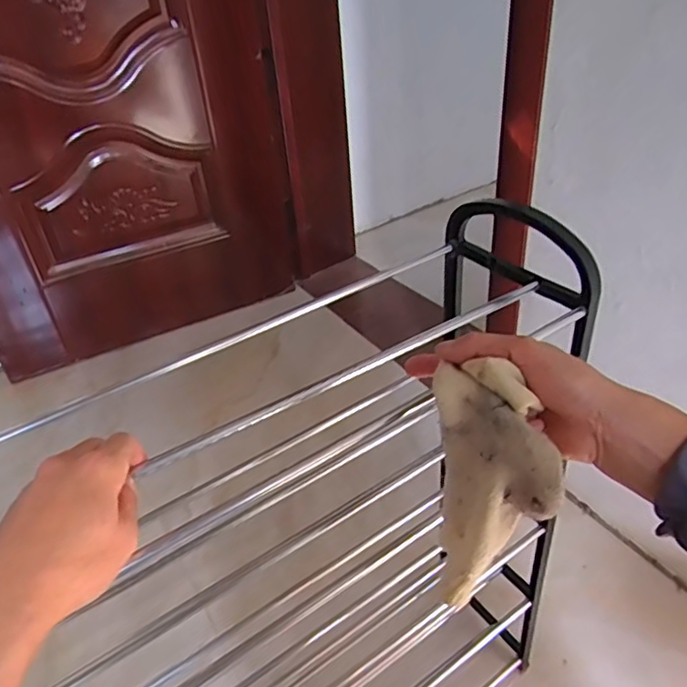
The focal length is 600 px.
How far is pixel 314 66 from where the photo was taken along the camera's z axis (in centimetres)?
162.0

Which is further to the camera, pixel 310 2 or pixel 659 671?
pixel 310 2

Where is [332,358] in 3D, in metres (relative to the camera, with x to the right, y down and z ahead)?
(-0.032, 0.042, 1.681)

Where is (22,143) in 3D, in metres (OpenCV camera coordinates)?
(-0.717, -0.446, 1.336)

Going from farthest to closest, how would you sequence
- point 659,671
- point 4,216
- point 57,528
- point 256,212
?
point 256,212 > point 4,216 > point 659,671 > point 57,528

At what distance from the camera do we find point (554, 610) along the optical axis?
1.018 metres

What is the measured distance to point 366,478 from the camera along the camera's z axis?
1268mm

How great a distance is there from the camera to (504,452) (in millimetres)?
391

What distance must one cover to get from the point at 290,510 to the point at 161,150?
3.108 ft

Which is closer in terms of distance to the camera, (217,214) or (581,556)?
(581,556)

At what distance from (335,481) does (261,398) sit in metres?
0.410

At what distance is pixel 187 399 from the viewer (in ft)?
4.868

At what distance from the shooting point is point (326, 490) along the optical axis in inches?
49.07

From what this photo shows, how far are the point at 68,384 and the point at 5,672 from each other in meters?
1.492

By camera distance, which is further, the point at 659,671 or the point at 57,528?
the point at 659,671

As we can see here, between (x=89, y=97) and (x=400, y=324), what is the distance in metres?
1.117

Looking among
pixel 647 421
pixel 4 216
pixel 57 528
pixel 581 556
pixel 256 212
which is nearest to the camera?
pixel 57 528

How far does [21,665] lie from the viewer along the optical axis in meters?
0.270

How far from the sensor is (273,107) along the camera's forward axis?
1.621 meters

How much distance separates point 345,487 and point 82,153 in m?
1.049

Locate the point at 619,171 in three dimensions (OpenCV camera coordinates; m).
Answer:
(0.363, -0.226, 0.787)

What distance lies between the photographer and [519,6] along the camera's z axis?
2.642 ft

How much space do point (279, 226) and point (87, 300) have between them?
581 mm
